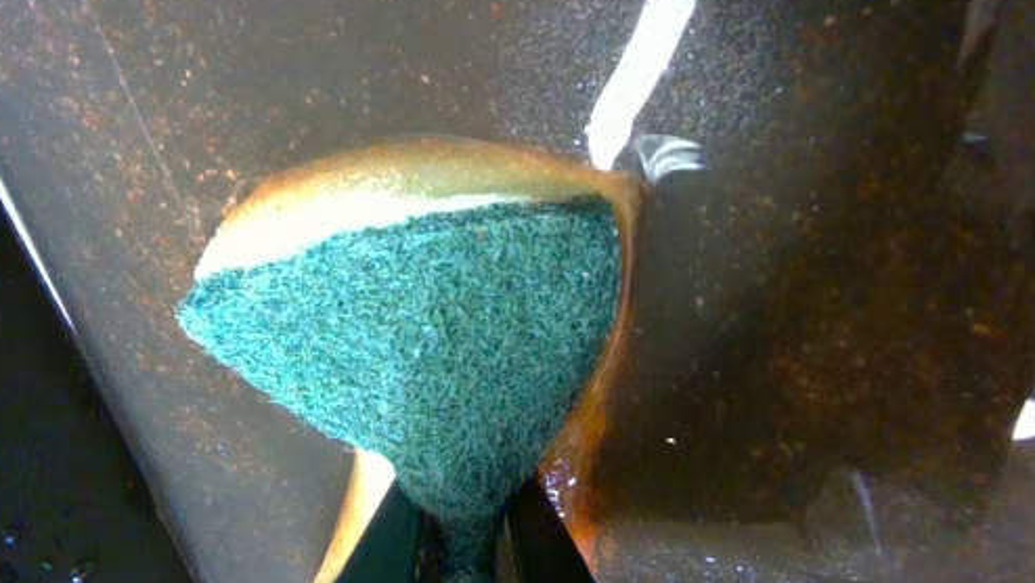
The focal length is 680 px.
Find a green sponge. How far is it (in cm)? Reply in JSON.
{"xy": [417, 332], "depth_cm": 7.3}
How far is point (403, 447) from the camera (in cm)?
7.5
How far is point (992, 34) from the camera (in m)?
0.060
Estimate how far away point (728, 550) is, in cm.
8.6
